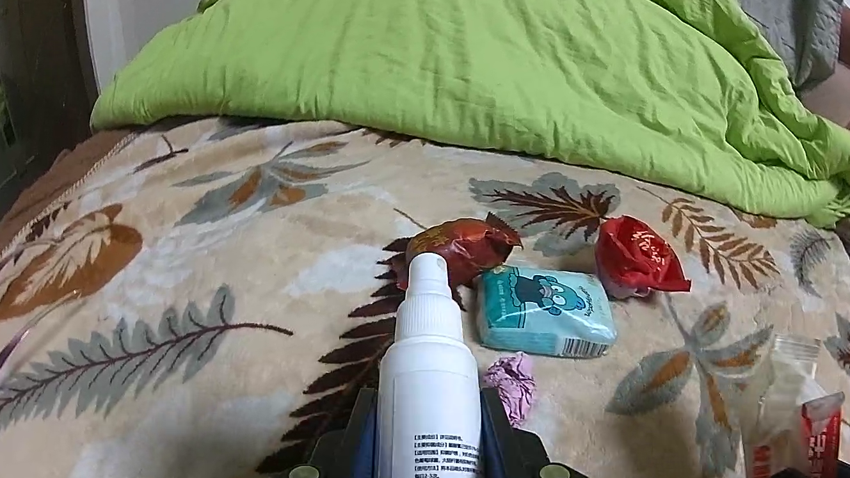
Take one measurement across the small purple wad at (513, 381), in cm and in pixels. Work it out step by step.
True span ≈ 3.0 cm
Edge pixels: (498, 358), (531, 409)
Span in pixels = √((531 - 498)² + (409 - 358)²) = 61 px
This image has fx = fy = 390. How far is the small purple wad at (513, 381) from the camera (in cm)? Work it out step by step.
Depth = focal length × true span / span in pixels = 390 × 3.0 / 61 = 19.2 cm
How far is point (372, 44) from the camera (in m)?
0.362
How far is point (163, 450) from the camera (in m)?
0.138
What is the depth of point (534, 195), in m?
0.334
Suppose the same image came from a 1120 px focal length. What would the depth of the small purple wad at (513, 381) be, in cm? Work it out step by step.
Depth = focal length × true span / span in pixels = 1120 × 3.0 / 61 = 55.1 cm
